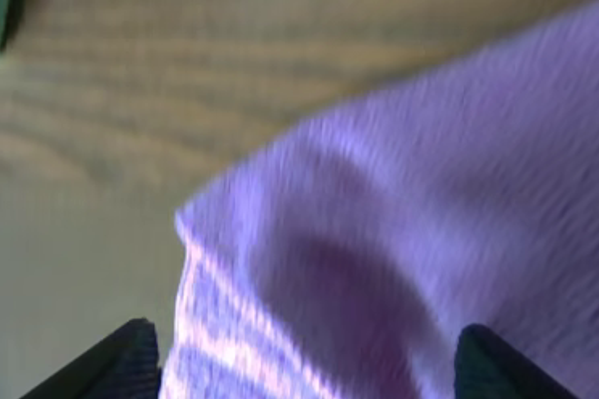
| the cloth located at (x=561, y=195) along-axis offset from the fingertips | 0.020m |
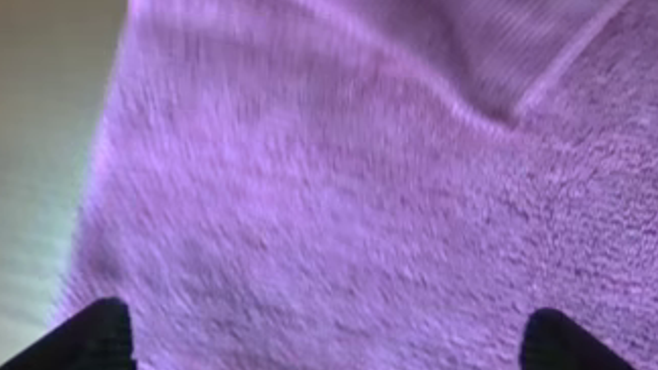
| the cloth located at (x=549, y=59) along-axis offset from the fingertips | 0.120m |
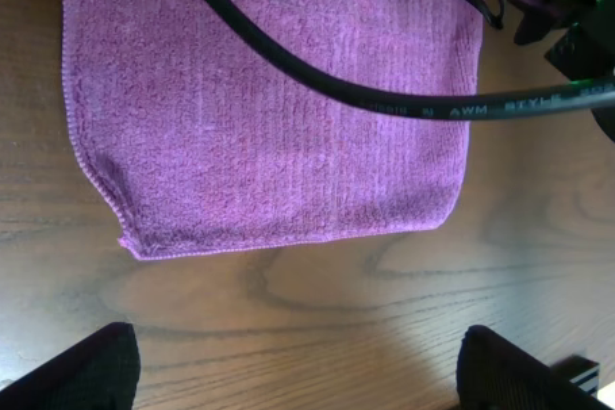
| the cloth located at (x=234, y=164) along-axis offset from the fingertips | 0.169m |
